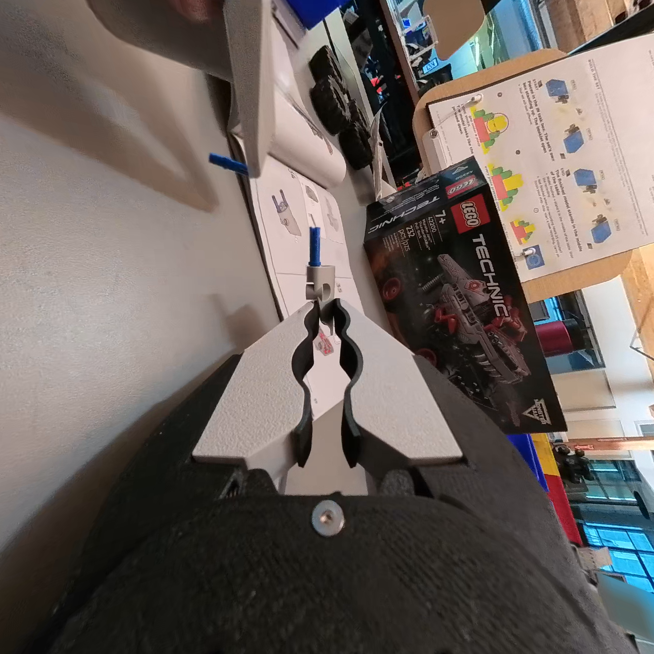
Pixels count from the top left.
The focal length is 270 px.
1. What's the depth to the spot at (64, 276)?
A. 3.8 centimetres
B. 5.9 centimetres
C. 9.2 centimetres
C
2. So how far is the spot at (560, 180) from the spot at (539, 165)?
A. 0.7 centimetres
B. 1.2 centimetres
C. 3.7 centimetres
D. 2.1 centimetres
C
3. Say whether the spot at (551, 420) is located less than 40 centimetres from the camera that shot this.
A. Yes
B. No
A
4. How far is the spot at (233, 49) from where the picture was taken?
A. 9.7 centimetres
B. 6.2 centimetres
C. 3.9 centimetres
A
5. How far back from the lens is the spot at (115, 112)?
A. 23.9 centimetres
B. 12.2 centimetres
B
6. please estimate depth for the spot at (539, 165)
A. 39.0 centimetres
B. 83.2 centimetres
A
